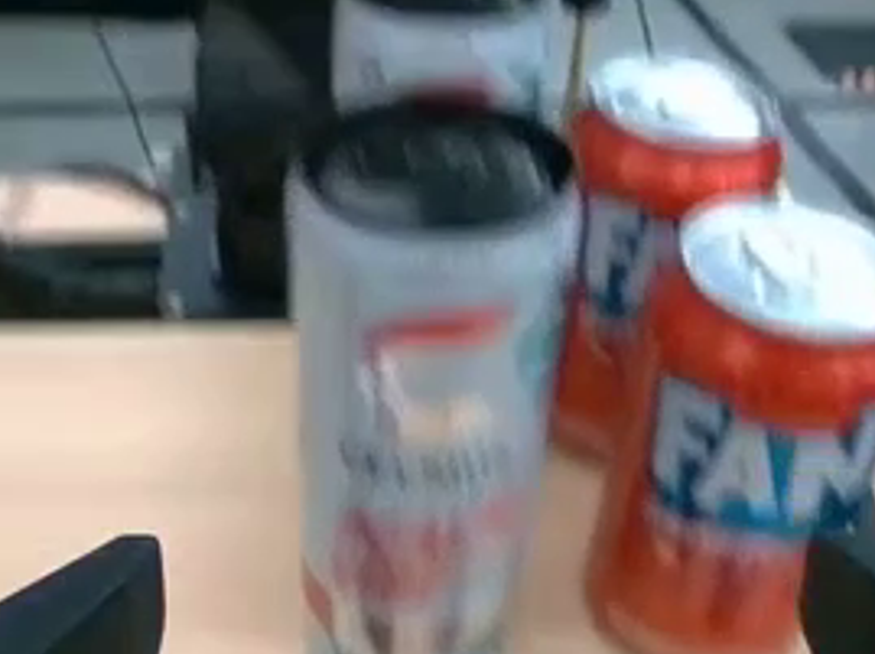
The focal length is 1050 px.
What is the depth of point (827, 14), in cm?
345.7
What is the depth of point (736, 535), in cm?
25.9
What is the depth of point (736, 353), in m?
0.235
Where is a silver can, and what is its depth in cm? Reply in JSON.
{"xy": [421, 418], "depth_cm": 21.7}
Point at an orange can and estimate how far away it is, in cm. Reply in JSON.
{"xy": [762, 450], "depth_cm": 24.2}
